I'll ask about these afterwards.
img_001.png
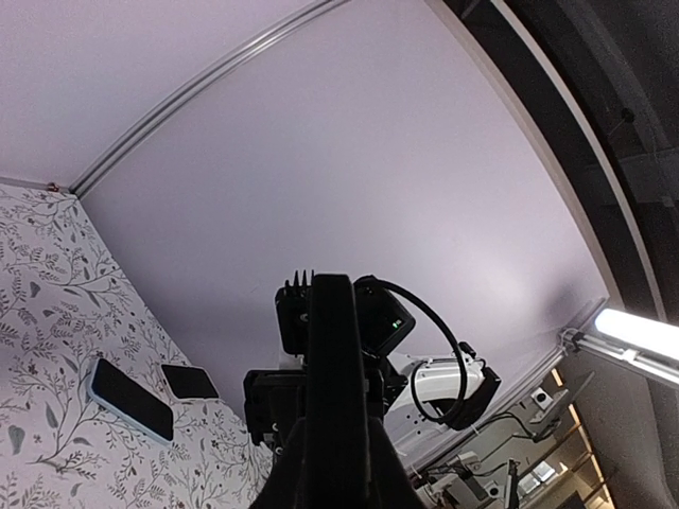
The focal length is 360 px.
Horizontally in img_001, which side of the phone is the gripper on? right
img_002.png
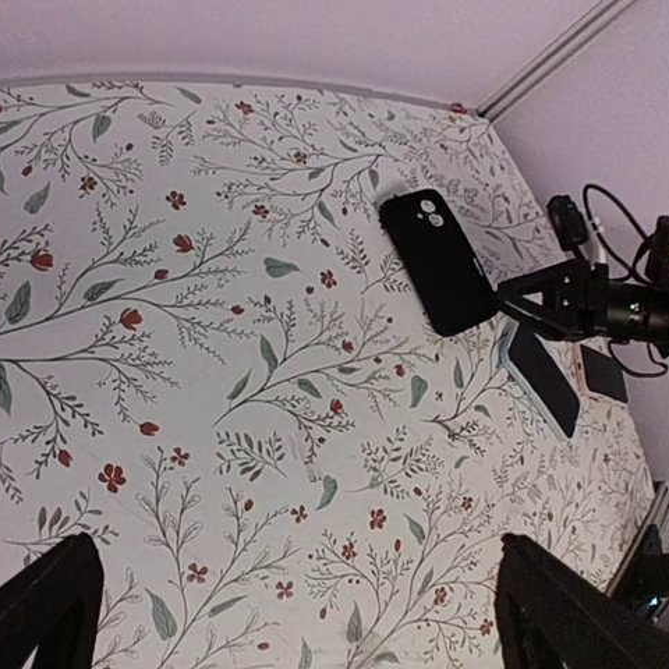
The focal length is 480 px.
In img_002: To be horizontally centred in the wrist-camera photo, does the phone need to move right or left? left
